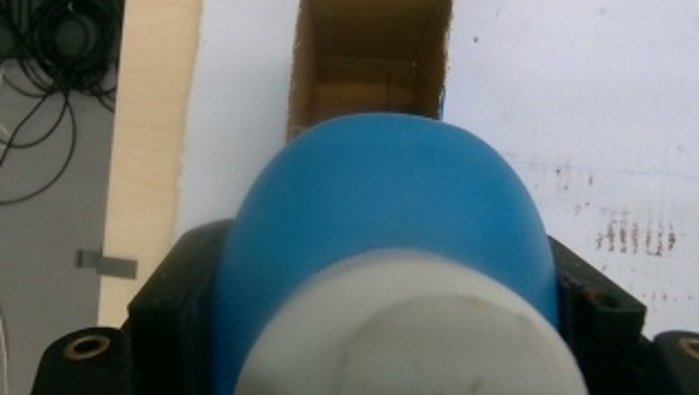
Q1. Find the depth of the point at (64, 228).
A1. around 116.2 centimetres

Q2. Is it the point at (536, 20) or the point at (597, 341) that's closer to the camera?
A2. the point at (597, 341)

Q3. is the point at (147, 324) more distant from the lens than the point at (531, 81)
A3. nope

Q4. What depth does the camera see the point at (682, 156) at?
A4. around 47.3 centimetres

